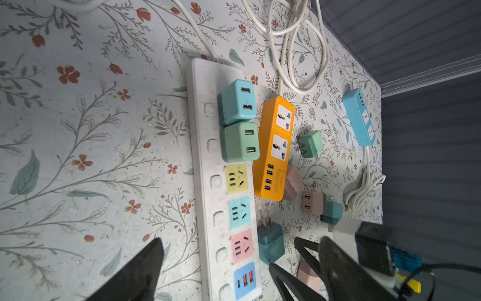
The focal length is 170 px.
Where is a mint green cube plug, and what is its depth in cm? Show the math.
Location: (239, 142)
Edge pixels: (238, 122), (241, 161)
Apparent size = √((241 - 238)² + (161 - 122)²) = 39 px
Real size ≈ 4.0 cm
Depth = focal length · real size / apparent size = 170 · 4.0 / 39 = 17.4 cm
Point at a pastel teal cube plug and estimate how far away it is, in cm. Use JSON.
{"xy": [236, 101], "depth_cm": 18.2}
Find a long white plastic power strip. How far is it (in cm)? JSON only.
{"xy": [205, 145], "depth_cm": 20.1}
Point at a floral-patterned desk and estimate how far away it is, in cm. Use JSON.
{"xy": [78, 130], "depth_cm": 16.3}
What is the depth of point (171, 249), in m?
0.203
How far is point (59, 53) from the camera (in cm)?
15.9
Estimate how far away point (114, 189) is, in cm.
17.6
